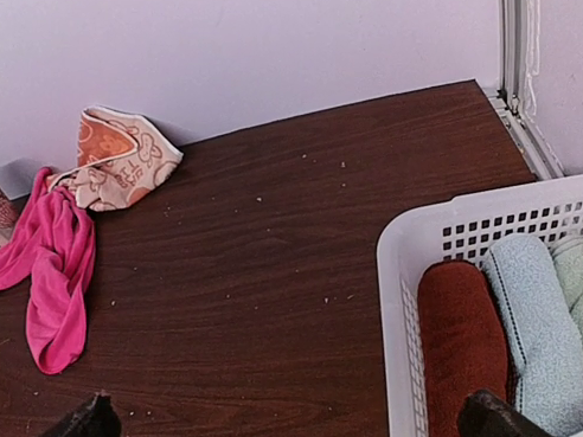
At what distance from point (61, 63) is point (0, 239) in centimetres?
33.7

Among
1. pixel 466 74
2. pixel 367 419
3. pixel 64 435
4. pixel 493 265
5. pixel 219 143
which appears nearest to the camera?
pixel 64 435

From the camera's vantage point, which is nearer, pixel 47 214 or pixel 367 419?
pixel 367 419

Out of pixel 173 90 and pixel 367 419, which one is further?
pixel 173 90

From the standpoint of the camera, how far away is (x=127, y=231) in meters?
0.534

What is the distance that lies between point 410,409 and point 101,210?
20.26 inches

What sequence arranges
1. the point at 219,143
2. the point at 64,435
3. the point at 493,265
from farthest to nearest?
the point at 219,143 → the point at 493,265 → the point at 64,435

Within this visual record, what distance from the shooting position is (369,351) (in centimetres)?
33.5

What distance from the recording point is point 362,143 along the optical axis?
50.9 centimetres

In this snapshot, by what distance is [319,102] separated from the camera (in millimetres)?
576

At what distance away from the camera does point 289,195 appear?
0.486m

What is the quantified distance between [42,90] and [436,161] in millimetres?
607

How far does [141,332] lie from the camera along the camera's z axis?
0.415m

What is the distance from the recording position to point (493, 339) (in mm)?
240

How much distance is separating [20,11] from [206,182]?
395 millimetres

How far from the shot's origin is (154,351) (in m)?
0.395

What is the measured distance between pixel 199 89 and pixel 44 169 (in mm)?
355

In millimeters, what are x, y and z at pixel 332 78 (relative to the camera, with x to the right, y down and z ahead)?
(59, -198, 546)

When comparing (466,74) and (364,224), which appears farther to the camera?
(466,74)

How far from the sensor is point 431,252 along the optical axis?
0.292 meters

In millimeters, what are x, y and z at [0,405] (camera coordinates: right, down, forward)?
(-381, 250, 393)

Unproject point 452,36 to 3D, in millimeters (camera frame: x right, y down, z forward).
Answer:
(222, -249, 484)

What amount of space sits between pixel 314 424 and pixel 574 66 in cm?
45.4
